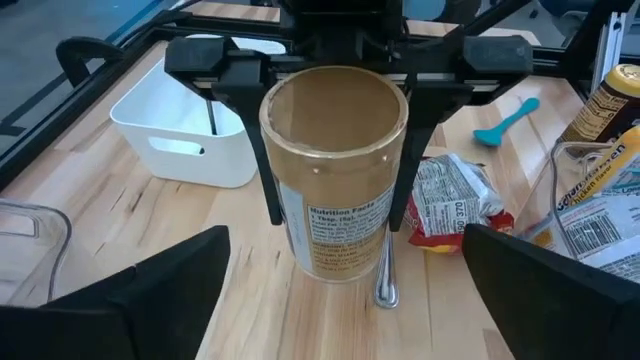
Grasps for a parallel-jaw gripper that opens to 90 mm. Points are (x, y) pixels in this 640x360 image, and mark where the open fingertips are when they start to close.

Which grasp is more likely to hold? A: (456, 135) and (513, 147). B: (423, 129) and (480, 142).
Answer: A

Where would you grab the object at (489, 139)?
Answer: [[457, 133], [514, 143]]

